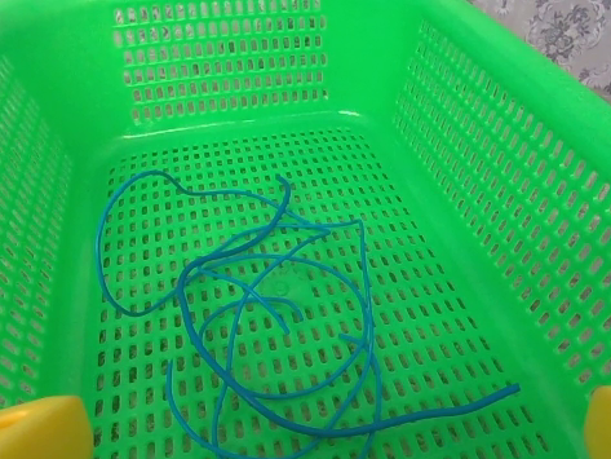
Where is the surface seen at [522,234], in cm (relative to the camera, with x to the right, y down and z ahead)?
(9.7, 0.2, 22.1)

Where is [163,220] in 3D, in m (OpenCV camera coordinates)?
(-0.078, -0.005, 0.283)

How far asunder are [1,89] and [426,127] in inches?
8.82

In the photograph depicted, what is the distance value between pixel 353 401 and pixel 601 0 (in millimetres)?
396

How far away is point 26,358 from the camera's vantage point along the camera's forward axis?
7.85 inches

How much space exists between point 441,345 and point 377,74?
19.1 centimetres

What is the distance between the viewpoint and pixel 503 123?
9.04 inches

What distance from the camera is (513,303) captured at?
0.225 meters

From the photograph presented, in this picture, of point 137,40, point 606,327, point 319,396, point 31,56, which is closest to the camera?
point 606,327

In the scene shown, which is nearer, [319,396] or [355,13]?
[319,396]

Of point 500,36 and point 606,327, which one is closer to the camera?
point 606,327

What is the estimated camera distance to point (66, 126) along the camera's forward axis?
30.6 centimetres

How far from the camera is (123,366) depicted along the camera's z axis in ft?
0.708

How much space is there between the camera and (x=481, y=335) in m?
0.222

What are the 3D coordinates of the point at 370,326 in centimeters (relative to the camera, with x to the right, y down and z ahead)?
(2.9, 4.3, 22.4)

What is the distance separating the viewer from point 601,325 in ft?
0.593

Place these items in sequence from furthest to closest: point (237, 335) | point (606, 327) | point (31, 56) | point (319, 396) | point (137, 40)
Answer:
point (137, 40)
point (31, 56)
point (237, 335)
point (319, 396)
point (606, 327)

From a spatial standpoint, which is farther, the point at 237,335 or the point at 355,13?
the point at 355,13

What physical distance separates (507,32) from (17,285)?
0.248 m

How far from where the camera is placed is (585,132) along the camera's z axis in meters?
0.185

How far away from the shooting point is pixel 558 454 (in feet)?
0.595

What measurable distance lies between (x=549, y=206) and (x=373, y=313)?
9.0 centimetres

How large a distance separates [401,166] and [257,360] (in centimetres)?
15.9
